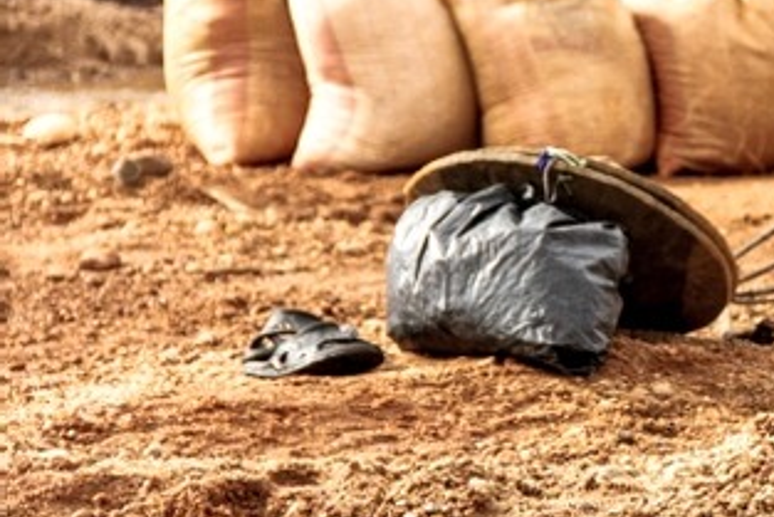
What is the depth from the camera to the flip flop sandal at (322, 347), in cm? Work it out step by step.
Edges: (243, 356), (383, 351)
True span across the line of sight ~ 26.2 cm
Apparent span = sqrt((383 - 243)**2 + (356 - 351)**2) = 140 px
Focal length ~ 4080 px
Depth = focal length * true span / apparent span = 4080 * 26.2 / 140 = 763.5 cm
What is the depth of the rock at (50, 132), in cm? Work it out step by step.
Edges: (20, 134), (78, 125)
True span across the line of sight ~ 17.5 cm
Apparent span = sqrt((78 - 20)**2 + (134 - 125)**2) = 59 px
Depth = focal length * true span / apparent span = 4080 * 17.5 / 59 = 1210.2 cm
